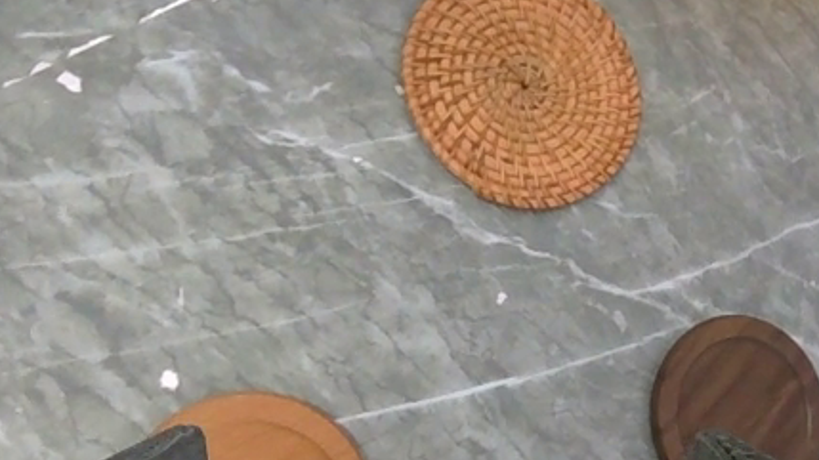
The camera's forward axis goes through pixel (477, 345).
The woven-textured disc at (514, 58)'s position minus the fingertip position, in camera axes x right, y down, z forward, units of cm: what is it?
(2.1, -13.9, 19.7)
